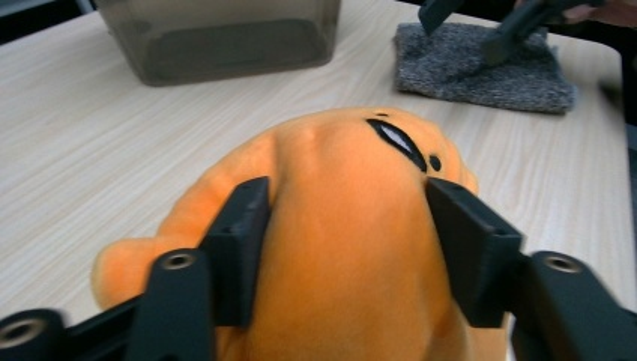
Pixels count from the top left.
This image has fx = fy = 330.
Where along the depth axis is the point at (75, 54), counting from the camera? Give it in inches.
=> 13.8 in
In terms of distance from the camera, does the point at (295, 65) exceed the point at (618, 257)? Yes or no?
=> yes
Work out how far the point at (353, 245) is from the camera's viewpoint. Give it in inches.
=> 3.2 in
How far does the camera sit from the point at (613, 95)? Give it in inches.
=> 11.9 in
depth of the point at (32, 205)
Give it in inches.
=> 8.5 in
